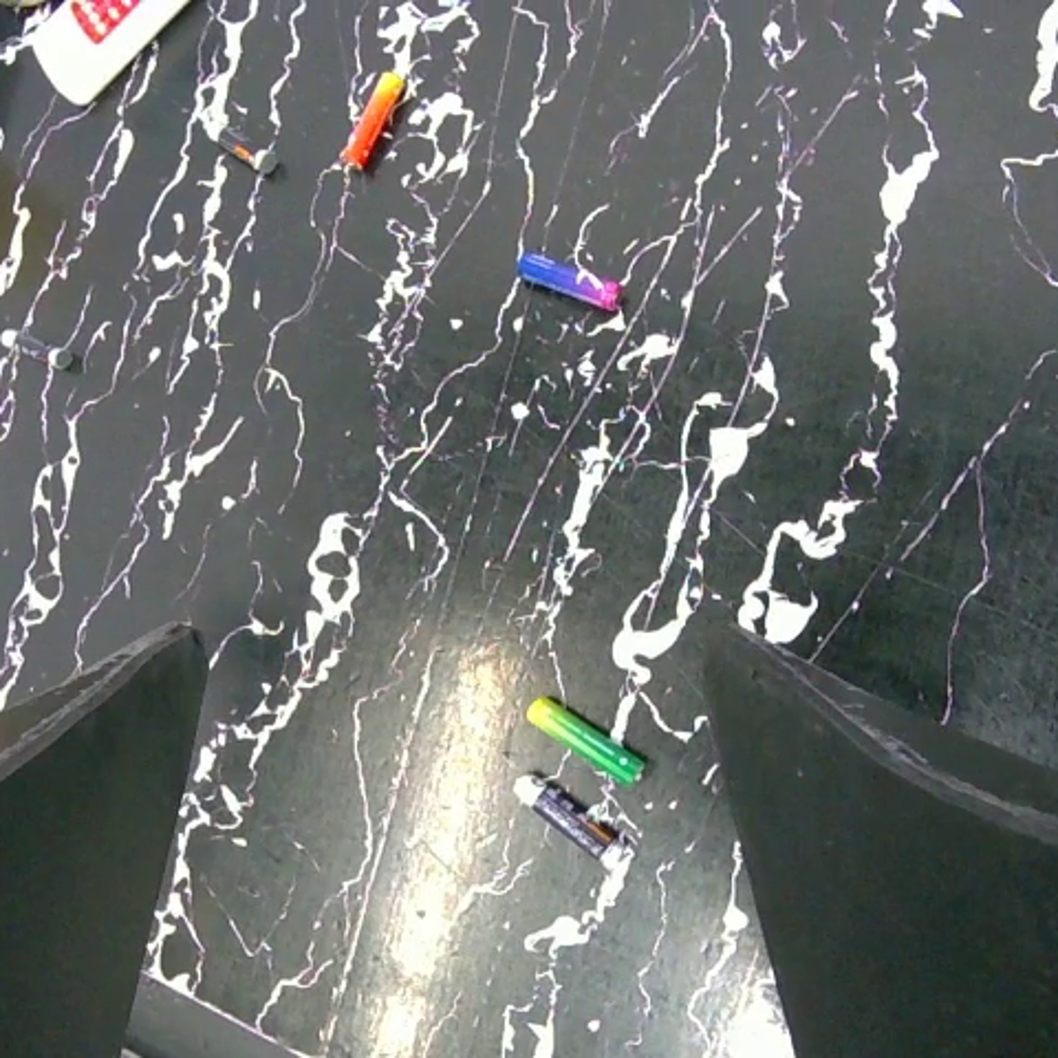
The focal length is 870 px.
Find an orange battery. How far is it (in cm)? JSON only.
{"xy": [391, 87], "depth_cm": 37.8}
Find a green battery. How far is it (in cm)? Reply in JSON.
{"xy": [547, 715], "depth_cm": 30.1}
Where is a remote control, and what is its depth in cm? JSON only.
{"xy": [91, 38], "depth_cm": 44.6}
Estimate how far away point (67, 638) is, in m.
0.398
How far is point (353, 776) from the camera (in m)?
0.333
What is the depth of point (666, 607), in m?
0.302
